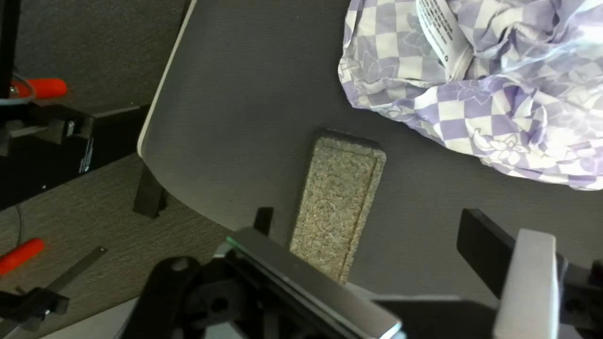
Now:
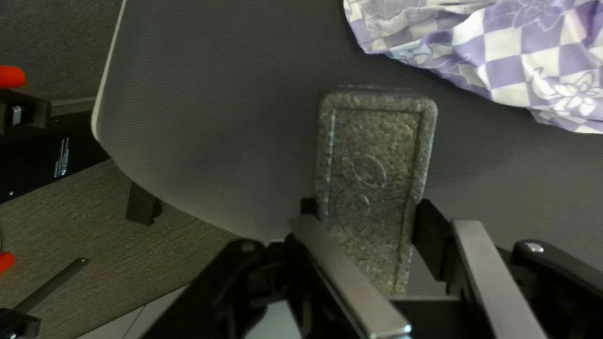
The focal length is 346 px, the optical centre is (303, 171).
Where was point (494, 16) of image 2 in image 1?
[443, 91]
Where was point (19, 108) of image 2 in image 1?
[72, 123]
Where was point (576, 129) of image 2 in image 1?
[508, 173]
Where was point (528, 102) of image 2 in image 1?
[471, 151]
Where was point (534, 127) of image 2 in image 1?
[481, 167]
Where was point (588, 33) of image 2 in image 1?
[512, 107]
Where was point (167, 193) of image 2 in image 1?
[191, 201]
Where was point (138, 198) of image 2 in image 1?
[145, 193]
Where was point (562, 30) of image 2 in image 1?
[492, 105]
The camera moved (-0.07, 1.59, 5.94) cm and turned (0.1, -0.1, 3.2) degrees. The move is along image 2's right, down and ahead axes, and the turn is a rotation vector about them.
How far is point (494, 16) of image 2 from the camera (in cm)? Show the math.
In image 1: (443, 91)
Lens distortion: small
Without the rotation = (443, 91) rotated by (-0.1, 0.1, -3.2) degrees = (439, 84)
Parallax in y = 84 - 16 = 68 px
Pixels from centre = 84 - 171 = -87 px
Depth = (focal length * move down - pixels from centre * move ahead) / parallax = (346 * 1.59 - (-87) * 5.94) / 68 = (550.14 - (-516.78)) / 68 = 1066.92 / 68 = 15.7 cm
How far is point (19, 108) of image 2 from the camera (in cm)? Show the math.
In image 1: (72, 123)
Lens distortion: small
Without the rotation = (72, 123) rotated by (-0.1, 0.1, -3.2) degrees = (71, 137)
Parallax in x = 71 - 19 = 52 px
Pixels from centre = 71 - 303 = -232 px
Depth = (focal length * move right - pixels from centre * move ahead) / parallax = (346 * (-0.07) - (-232) * 5.94) / 52 = (-24.22 - (-1378.08)) / 52 = 1353.86 / 52 = 26.0 cm
